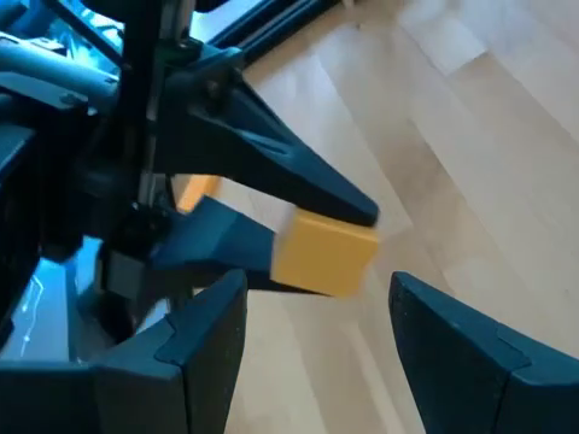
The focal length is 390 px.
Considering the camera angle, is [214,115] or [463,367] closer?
[463,367]

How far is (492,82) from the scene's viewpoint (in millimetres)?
371

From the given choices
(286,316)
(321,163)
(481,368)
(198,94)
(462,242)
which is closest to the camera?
(481,368)

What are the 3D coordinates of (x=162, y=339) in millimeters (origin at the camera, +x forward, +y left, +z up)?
(66, 22, -21)

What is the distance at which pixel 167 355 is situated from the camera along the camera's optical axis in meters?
0.06

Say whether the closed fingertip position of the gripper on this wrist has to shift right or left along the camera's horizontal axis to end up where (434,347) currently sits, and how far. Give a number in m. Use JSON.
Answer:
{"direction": "right", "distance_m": 0.021}

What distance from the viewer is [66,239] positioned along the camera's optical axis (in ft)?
0.52

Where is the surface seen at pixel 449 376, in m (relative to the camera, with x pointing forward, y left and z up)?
(0.074, -0.030, -0.031)

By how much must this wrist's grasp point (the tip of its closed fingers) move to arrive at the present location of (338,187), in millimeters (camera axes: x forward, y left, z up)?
(45, -11, 32)

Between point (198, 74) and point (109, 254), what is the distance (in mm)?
86

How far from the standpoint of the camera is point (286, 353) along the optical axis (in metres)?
0.36

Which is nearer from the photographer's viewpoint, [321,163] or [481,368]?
[481,368]

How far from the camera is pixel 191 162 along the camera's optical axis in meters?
0.15

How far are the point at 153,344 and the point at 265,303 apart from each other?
339 mm

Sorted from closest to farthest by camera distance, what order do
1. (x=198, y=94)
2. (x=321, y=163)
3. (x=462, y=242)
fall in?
(x=198, y=94) → (x=321, y=163) → (x=462, y=242)

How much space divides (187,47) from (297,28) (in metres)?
0.44

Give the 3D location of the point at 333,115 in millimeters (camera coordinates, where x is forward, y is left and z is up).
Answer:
(449, -50, 117)

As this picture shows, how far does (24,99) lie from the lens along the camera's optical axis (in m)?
0.13

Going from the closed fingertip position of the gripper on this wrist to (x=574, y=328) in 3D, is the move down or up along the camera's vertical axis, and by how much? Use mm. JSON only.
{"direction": "down", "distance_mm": 57}

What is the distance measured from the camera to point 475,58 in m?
0.39

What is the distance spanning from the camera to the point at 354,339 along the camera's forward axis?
13.38 inches

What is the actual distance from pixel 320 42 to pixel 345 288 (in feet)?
1.41

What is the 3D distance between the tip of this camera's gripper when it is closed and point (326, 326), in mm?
261

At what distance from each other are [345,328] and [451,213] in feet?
0.45

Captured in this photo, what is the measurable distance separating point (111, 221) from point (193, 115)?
0.193 feet

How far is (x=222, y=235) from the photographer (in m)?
0.17

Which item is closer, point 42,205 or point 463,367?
point 463,367
